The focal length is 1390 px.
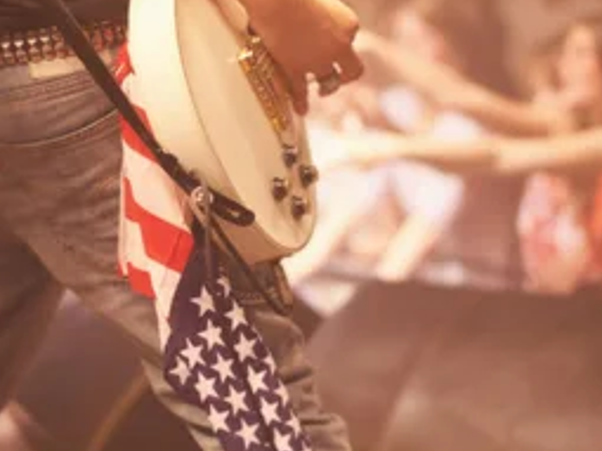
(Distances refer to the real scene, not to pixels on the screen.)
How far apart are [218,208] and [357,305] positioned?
5.24 ft

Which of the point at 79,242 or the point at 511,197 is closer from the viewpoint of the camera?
the point at 79,242

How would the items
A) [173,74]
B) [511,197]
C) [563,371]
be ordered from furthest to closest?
[511,197] > [563,371] > [173,74]

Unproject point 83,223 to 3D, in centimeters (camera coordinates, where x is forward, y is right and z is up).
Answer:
(155, -24, 0)

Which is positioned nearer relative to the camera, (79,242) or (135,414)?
(79,242)

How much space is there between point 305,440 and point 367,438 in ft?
3.94

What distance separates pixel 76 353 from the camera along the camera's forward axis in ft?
9.81

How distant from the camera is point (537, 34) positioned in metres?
3.34

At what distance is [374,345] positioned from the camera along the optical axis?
2.87m

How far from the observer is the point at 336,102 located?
3723mm

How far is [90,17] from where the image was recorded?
1.54 m

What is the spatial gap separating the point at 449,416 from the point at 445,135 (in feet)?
3.52

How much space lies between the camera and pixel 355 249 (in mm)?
3761

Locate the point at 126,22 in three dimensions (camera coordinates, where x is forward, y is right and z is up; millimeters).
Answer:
(1564, -199, 231)

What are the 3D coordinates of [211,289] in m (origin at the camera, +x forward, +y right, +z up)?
(1.47, -0.10, -0.07)

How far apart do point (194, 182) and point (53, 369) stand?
5.46 feet

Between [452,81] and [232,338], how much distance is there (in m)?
2.13

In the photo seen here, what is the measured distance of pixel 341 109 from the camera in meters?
3.72

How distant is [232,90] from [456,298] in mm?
1519

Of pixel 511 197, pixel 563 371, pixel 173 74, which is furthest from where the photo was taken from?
pixel 511 197

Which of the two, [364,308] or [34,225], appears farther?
[364,308]

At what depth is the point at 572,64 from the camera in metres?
3.30

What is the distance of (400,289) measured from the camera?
303 centimetres
